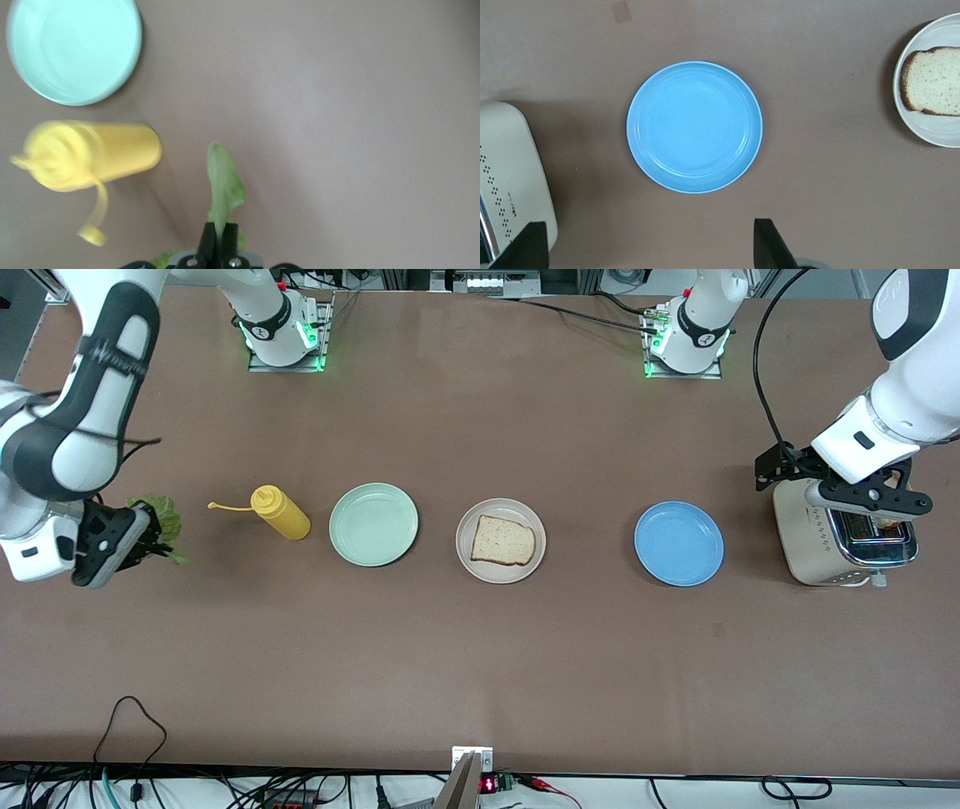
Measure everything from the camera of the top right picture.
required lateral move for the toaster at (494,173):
left
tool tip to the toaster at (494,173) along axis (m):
0.23
